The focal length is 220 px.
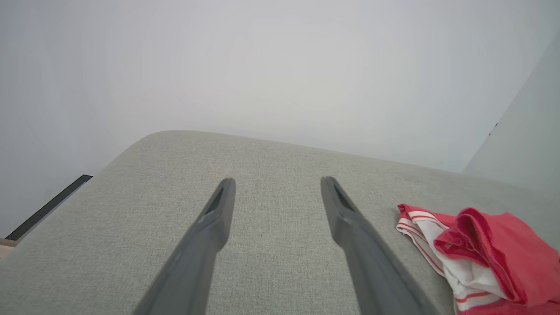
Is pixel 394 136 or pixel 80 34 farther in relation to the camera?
pixel 394 136

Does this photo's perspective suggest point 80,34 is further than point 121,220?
Yes

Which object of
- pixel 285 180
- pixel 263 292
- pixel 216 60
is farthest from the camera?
pixel 216 60

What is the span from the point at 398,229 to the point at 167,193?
326 mm

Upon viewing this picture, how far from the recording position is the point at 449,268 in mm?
242

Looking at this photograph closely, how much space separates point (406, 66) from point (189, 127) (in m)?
0.633

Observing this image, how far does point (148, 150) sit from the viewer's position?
15.21 inches

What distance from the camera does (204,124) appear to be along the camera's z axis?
2.073ft

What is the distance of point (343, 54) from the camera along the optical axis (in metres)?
0.547

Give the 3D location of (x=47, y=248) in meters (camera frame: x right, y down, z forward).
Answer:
(-0.237, 0.103, 0.207)

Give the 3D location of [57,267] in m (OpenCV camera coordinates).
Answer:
(-0.211, 0.114, 0.194)

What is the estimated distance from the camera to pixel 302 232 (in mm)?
274

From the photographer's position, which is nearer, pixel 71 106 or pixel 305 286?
pixel 305 286

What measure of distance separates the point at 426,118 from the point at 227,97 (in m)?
0.602

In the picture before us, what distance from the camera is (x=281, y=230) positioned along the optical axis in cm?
27.1

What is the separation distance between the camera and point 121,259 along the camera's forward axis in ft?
0.693

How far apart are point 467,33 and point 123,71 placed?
0.892m

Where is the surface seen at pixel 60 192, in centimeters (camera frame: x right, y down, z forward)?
(-65.4, 12.9, 62.1)

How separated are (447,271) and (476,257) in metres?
0.034

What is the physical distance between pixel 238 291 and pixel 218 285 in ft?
0.067

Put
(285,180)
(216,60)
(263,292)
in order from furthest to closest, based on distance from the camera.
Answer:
(216,60), (285,180), (263,292)

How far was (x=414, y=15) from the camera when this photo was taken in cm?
49.9

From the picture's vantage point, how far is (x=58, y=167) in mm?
602
